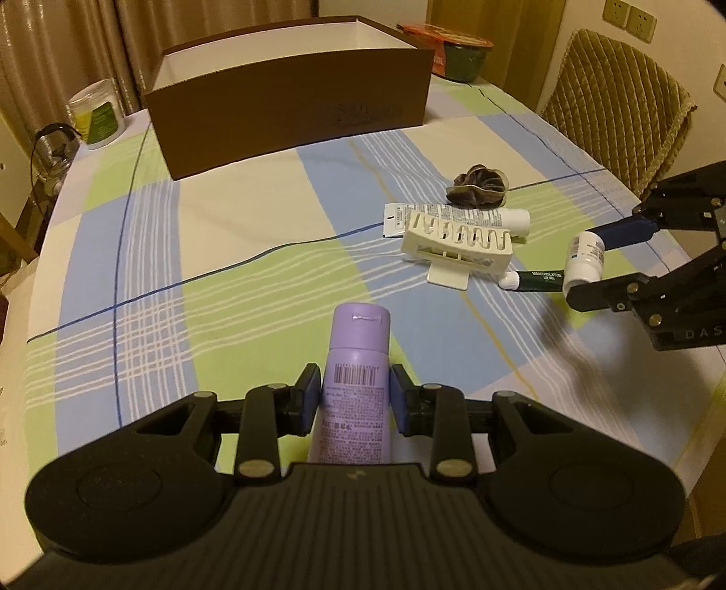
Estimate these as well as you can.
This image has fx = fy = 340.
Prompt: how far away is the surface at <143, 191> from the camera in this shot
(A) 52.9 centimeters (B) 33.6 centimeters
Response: (B)

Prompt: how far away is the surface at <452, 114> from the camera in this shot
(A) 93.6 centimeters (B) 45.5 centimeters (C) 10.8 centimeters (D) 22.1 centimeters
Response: (B)

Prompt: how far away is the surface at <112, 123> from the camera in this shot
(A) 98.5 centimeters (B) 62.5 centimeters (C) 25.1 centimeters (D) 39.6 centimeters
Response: (D)

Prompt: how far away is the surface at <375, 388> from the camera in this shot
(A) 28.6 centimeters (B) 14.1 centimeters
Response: (B)

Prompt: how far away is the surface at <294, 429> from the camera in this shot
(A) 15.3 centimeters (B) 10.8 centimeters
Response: (B)

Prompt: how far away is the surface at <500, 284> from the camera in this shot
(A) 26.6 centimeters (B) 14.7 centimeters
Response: (A)

